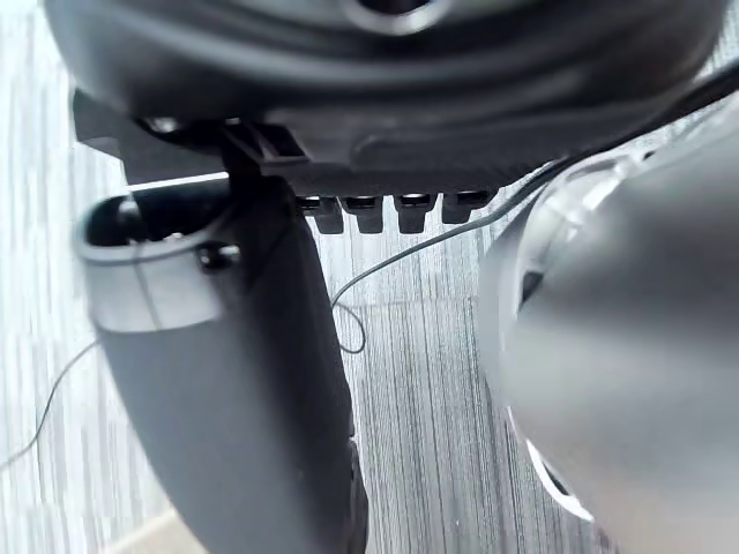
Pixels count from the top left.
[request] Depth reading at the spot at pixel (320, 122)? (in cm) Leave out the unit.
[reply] 5.2
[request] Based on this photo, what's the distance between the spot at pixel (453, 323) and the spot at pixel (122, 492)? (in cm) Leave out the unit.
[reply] 91.0
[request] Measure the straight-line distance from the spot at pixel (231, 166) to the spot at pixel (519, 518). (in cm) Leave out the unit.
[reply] 69.1
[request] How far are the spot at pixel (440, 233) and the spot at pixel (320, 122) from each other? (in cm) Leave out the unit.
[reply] 58.3
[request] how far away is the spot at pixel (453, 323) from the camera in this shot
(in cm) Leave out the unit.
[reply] 60.6
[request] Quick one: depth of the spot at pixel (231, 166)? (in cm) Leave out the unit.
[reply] 5.1
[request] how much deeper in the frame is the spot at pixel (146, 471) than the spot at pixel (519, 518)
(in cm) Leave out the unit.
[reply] 26.9
